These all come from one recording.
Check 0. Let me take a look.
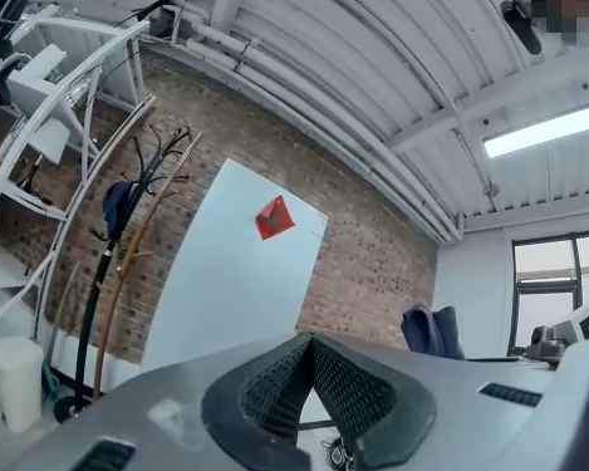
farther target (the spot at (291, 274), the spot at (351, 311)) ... The spot at (351, 311)
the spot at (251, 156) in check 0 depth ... 1.4 m
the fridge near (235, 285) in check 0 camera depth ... 0.7 m
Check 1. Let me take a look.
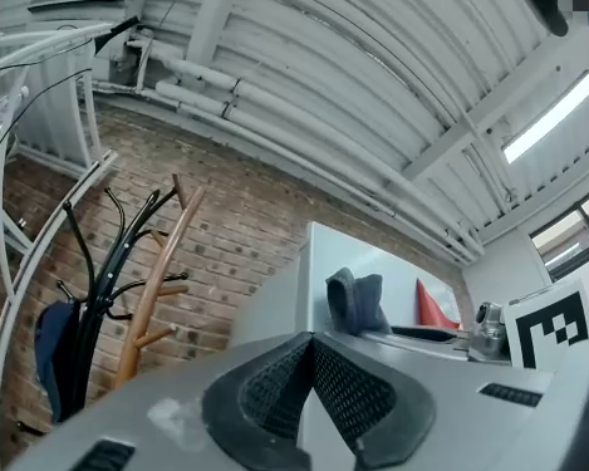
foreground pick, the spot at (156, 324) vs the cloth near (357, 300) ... The cloth near (357, 300)
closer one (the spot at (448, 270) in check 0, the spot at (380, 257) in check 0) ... The spot at (380, 257) in check 0
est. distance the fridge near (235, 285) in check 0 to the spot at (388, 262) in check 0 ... 1.8 m
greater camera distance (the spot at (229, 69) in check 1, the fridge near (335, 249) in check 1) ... The spot at (229, 69) in check 1
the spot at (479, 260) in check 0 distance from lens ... 2.0 m
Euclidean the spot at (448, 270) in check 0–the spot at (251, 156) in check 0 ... 3.0 m
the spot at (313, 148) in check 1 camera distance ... 1.2 m
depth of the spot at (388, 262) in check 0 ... 2.0 m
